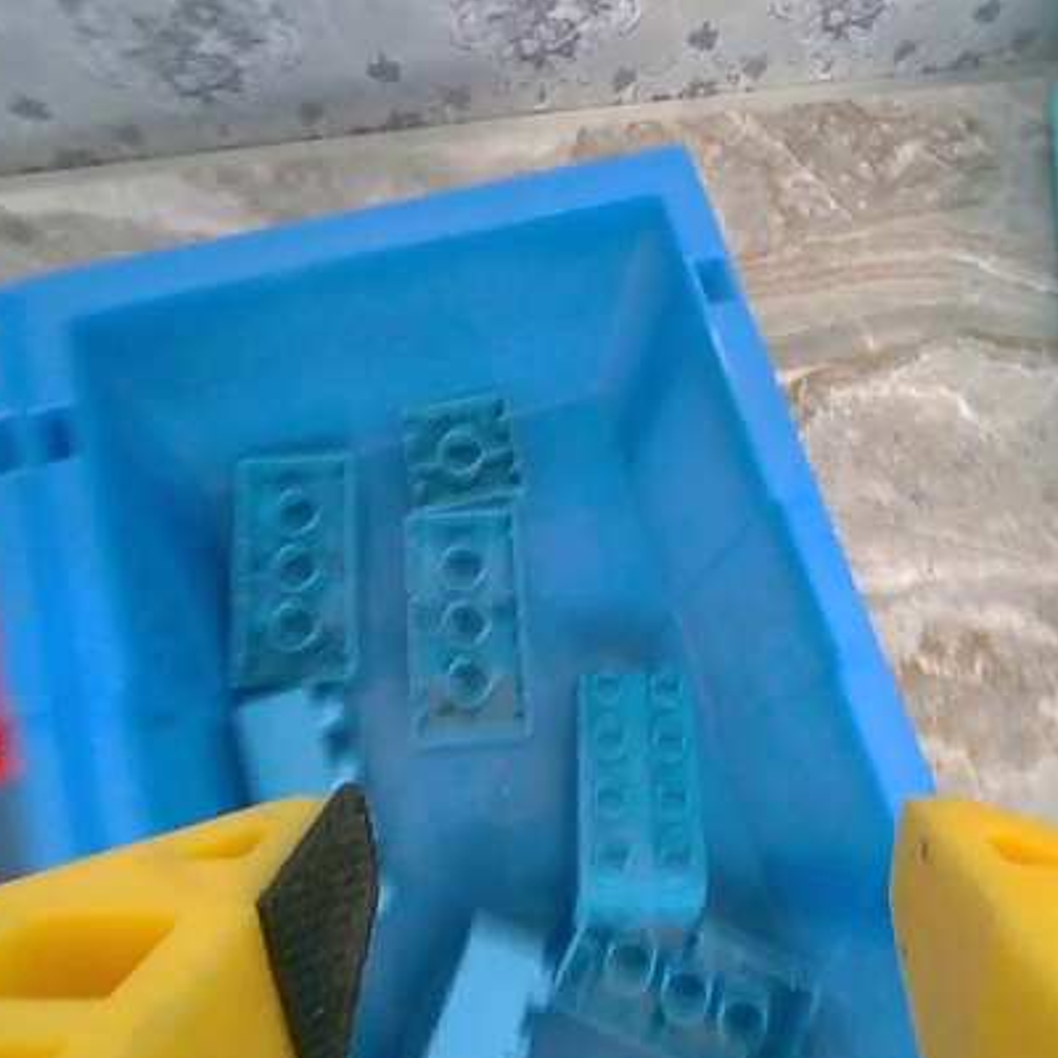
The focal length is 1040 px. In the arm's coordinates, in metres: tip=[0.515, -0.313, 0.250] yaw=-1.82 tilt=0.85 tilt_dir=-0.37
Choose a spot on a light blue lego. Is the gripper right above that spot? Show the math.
Light blue lego: pixel (641, 792)
Going straight down, the gripper lands at: (526, 880)
Error right in the picture ~ 0.028 m
Error up in the picture ~ 0.020 m
Picture right, in the arm's axes = (cos(yaw), sin(yaw)) = (cos(-1.82), sin(-1.82)) = (-0.247, -0.969)
Picture up, in the arm's axes = (-sin(yaw), cos(yaw)) = (0.969, -0.247)
Move = error right * picture right + error up * picture up = 0.028 * (-0.247, -0.969) + 0.020 * (0.969, -0.247) = (0.012, -0.032) m
Target = tip + move = (0.515, -0.313) + (0.012, -0.032) = (0.527, -0.345) m
Distance to move = sqrt(0.012**2 + (-0.032)**2) = 0.034 m
Lined up (within 0.02 m)? 0.034 >= 0.02, so no
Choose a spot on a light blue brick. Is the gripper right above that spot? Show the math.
Light blue brick: pixel (501, 985)
Going straight down, the gripper lands at: (526, 880)
Error right in the picture ~ -0.006 m
Error up in the picture ~ -0.024 m
Picture right, in the arm's axes = (cos(yaw), sin(yaw)) = (cos(-1.82), sin(-1.82)) = (-0.247, -0.969)
Picture up, in the arm's axes = (-sin(yaw), cos(yaw)) = (0.969, -0.247)
Move = error right * picture right + error up * picture up = -0.006 * (-0.247, -0.969) + (-0.024) * (0.969, -0.247) = (-0.022, 0.012) m
Target = tip + move = (0.515, -0.313) + (-0.022, 0.012) = (0.493, -0.301) m
Distance to move = sqrt((-0.022)**2 + 0.012**2) = 0.025 m
Lined up (within 0.02 m)? 0.025 >= 0.02, so no
